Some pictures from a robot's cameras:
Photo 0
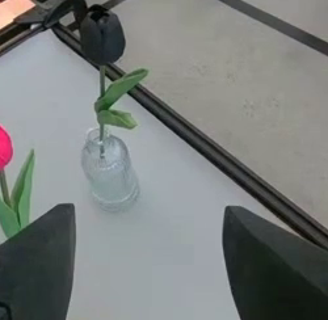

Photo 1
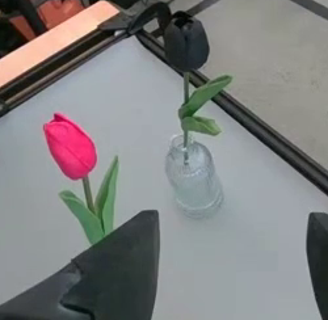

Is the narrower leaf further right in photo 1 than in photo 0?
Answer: Yes.
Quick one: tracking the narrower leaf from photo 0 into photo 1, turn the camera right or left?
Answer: Right.
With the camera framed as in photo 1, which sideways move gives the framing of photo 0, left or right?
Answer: Right.
